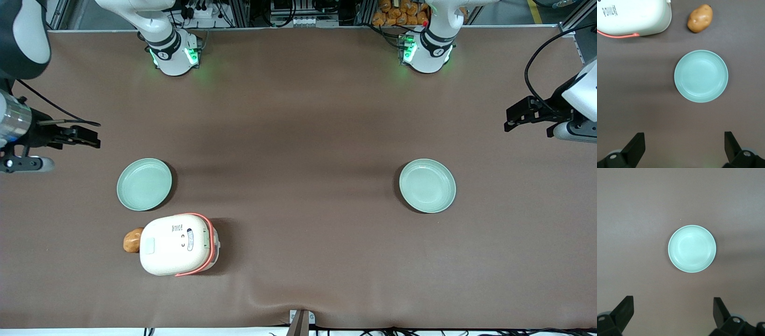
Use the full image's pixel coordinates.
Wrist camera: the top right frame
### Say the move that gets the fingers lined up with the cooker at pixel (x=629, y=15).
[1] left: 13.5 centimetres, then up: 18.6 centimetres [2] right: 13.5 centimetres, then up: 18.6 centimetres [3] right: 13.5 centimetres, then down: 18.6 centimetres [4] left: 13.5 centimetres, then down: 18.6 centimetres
1

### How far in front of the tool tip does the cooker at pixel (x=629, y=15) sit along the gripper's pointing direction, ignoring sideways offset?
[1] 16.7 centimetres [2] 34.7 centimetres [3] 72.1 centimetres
1

